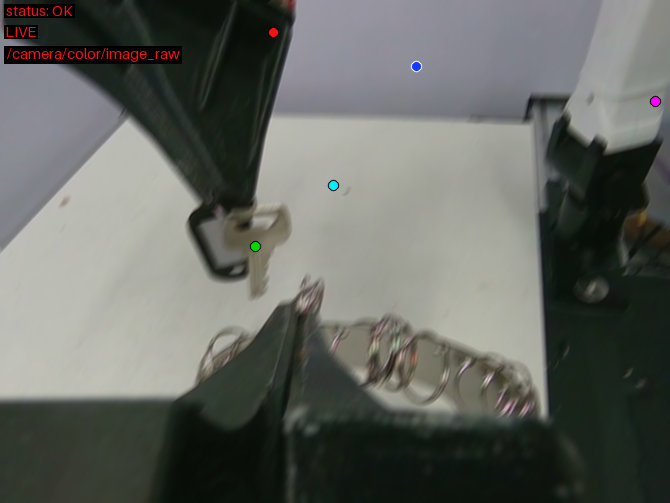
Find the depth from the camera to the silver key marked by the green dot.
About 0.170 metres
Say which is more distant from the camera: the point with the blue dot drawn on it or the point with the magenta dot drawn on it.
The point with the blue dot drawn on it
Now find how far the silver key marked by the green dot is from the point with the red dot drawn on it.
About 0.082 metres
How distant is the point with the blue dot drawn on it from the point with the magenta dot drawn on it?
About 0.415 metres
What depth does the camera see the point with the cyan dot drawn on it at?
About 0.657 metres
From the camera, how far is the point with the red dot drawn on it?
About 0.181 metres
